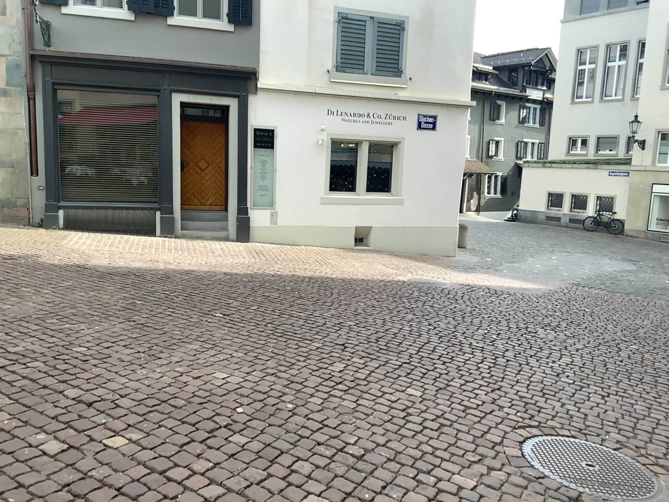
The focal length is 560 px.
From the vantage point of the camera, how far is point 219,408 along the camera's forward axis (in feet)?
10.6

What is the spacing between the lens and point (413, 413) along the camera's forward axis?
3.55 meters

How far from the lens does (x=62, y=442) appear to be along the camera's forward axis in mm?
2627

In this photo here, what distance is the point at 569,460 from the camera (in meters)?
3.20

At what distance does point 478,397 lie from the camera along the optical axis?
398 centimetres

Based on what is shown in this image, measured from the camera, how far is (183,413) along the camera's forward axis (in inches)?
122

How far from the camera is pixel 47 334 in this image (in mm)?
4156

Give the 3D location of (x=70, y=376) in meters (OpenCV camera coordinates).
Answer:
(-1.58, 0.76, 3.40)

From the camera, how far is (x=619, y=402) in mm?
4207

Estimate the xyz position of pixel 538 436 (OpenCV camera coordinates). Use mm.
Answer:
(1297, 1149, 3453)

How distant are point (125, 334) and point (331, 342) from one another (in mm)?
1722

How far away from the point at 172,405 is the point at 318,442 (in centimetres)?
87

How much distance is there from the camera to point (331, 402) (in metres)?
3.55

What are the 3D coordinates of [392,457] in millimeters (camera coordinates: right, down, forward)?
(330, 1080, 2918)

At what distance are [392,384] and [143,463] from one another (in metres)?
1.98
